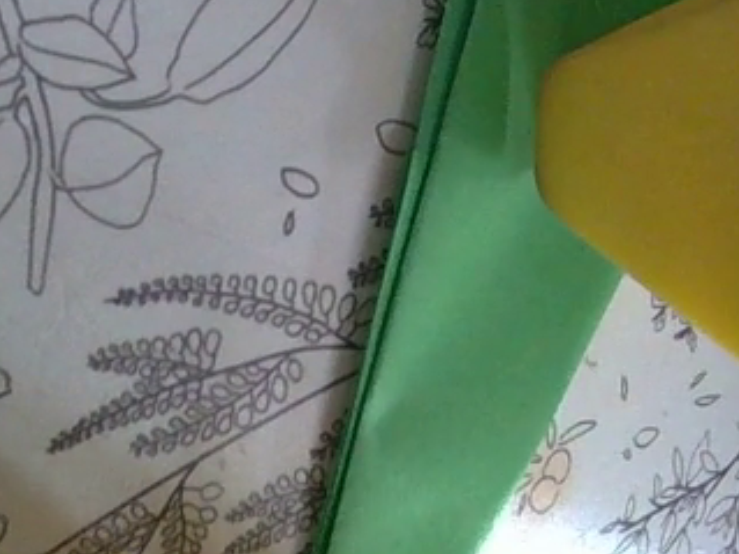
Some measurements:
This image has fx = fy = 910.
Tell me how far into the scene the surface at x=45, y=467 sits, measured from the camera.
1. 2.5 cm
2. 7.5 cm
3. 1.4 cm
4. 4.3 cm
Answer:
2
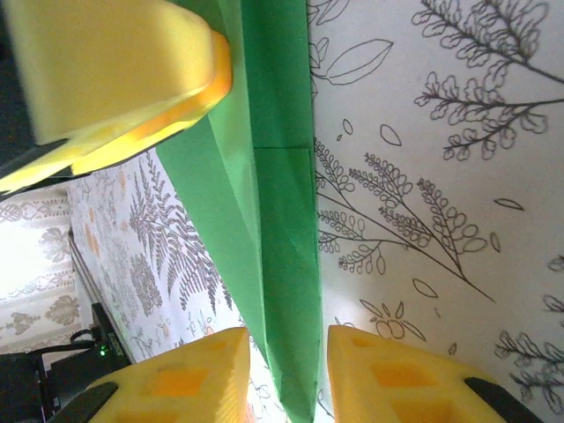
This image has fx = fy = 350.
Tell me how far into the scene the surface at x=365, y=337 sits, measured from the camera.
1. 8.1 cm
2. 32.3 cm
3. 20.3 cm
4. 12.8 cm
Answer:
1
